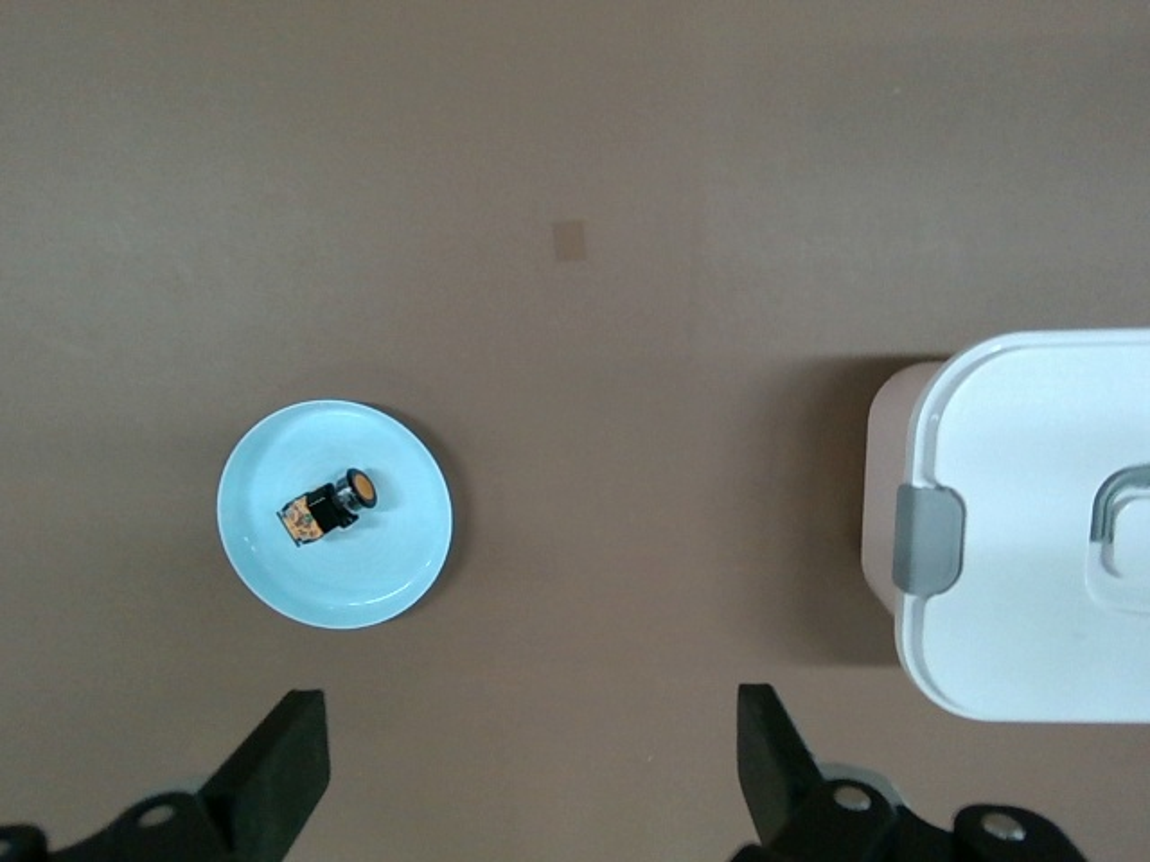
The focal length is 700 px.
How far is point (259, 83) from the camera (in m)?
0.515
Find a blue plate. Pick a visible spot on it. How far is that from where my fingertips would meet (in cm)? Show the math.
Where the fingertips would meet: at (537, 701), depth ≈ 16.4 cm
Blue plate: at (365, 573), depth ≈ 56.8 cm
Forward = object depth - fingertip depth = 56.8 - 16.4 = 40.4 cm
Right of the fingertips ≈ -16.5 cm
Down from the fingertips ≈ 4.8 cm
Distance = √(forward² + right² + down²) = √(40.4² + (-16.5)² + 4.8²) = 43.9 cm
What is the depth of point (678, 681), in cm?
57.9
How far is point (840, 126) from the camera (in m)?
0.513
